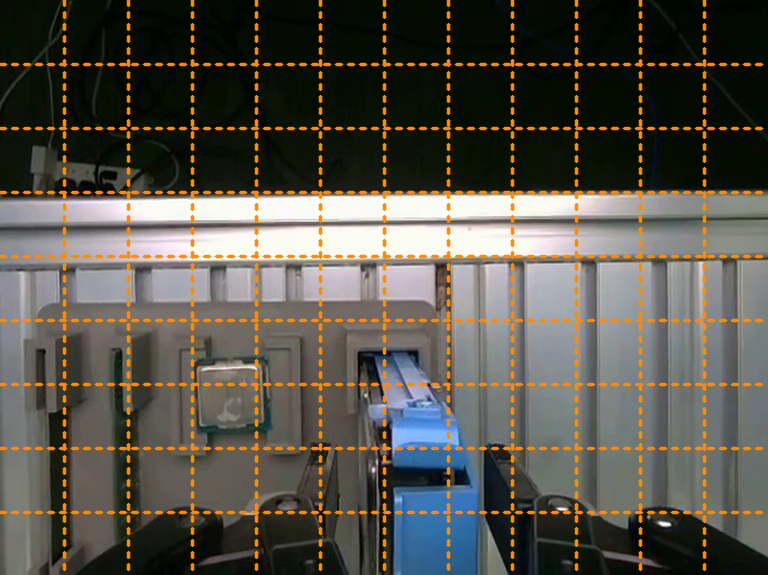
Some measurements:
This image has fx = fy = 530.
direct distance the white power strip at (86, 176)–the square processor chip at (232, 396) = 1010 mm
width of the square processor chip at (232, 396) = 36 mm
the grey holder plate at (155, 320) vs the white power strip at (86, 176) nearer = the grey holder plate
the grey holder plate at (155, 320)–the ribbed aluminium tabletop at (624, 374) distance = 252 mm
